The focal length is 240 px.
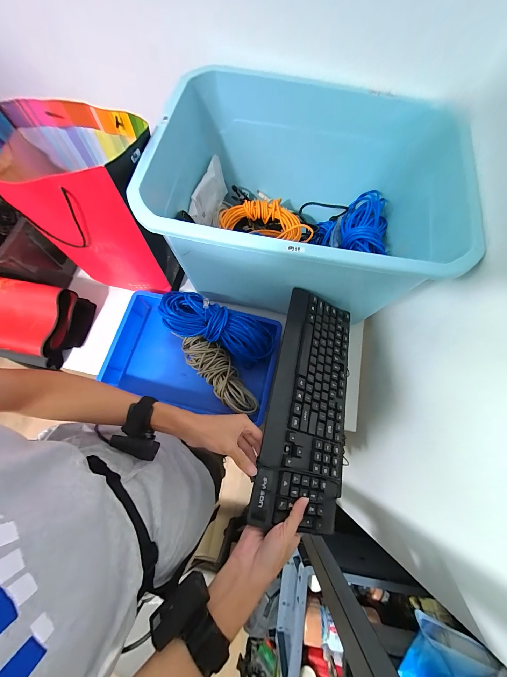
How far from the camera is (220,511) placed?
1.227 metres

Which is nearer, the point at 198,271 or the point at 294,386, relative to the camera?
the point at 294,386

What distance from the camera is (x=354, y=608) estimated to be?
36.0cm

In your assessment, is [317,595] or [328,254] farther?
[317,595]

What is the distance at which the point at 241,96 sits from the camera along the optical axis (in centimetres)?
57.2

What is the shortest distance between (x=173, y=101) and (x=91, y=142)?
205 millimetres

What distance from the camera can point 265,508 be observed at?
14.81 inches

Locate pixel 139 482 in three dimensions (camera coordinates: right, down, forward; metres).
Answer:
(-0.175, 0.222, 0.376)

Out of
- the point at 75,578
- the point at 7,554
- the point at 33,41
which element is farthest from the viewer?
the point at 33,41

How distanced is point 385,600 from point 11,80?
1717mm

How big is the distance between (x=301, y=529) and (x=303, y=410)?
182 millimetres

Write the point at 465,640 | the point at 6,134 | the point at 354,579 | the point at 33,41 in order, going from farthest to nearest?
the point at 33,41
the point at 354,579
the point at 6,134
the point at 465,640

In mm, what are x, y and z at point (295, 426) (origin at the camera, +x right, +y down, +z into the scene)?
(73, 154, 428)

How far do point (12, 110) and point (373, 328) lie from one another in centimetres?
97.2

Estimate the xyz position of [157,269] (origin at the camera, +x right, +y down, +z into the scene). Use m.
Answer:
(-0.256, -0.183, 0.653)

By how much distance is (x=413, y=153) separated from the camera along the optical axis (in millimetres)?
627

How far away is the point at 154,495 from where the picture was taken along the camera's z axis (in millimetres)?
374

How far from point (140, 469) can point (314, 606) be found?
0.527 m

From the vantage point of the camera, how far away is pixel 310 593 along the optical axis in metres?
0.568

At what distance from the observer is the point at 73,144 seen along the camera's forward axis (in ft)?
1.755

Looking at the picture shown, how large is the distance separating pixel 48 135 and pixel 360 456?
109.9 centimetres

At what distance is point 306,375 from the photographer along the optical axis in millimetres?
467

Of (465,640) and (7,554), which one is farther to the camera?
(465,640)
